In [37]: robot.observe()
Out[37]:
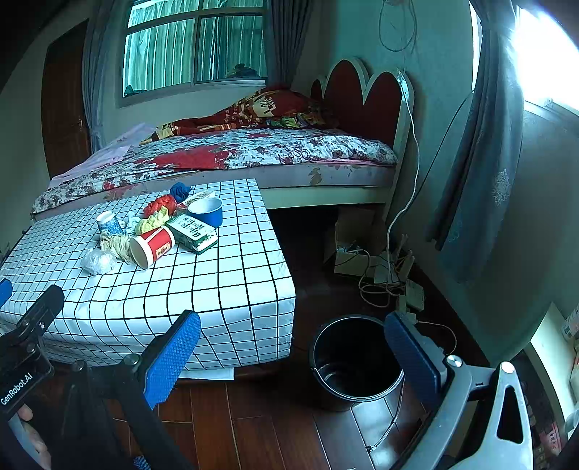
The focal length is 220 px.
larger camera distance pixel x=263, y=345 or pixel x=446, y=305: Pixel x=446, y=305
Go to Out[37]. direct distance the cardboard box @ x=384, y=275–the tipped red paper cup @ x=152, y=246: 92.8 centimeters
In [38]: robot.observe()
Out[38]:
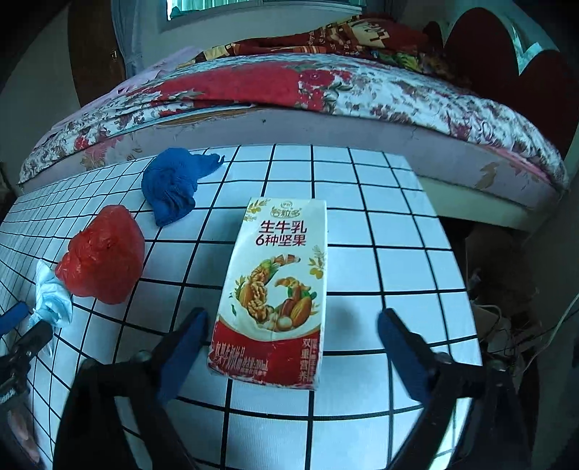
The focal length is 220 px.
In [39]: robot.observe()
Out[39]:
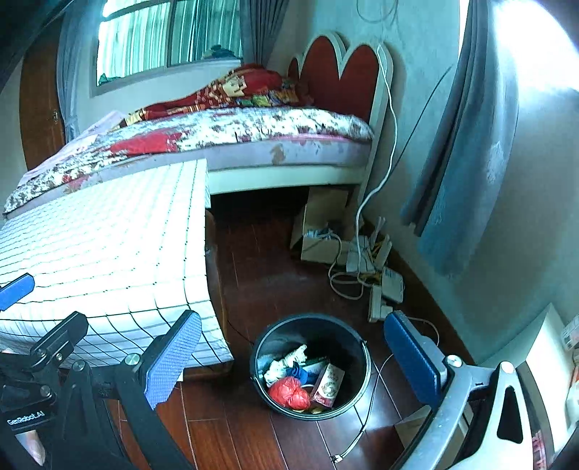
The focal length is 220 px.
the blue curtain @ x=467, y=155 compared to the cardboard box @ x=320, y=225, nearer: The blue curtain
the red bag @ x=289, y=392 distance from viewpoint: 41.6 centimeters
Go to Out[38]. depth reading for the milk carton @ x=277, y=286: 10.1 centimeters
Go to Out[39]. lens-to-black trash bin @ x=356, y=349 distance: 43.7 centimeters
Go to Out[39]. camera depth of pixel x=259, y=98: 119.7 centimeters
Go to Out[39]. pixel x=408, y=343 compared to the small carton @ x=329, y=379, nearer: Pixel x=408, y=343
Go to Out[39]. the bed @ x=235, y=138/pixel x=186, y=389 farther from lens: The bed @ x=235, y=138
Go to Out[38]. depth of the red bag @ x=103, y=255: 11.0 centimeters
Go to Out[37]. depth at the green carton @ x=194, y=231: 41.1 centimeters
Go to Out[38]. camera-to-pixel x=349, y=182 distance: 20.5 centimeters
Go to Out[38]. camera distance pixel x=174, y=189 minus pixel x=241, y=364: 7.5 centimeters
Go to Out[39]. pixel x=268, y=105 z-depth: 121.3 centimeters
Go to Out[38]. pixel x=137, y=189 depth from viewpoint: 21.7 centimeters
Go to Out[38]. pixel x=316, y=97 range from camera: 25.8 centimeters
